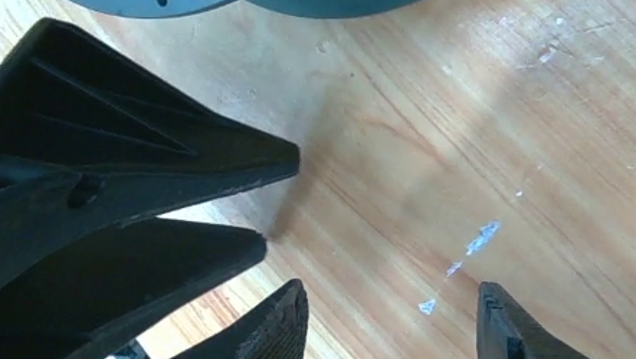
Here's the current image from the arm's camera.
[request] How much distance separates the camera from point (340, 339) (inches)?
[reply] 8.8 inches
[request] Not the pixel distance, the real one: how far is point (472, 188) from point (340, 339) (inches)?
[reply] 3.2 inches
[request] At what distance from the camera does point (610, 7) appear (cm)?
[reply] 14.0 centimetres
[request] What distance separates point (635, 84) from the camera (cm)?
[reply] 14.0 centimetres
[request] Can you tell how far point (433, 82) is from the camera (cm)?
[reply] 17.6 centimetres
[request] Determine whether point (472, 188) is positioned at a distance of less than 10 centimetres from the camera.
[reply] no
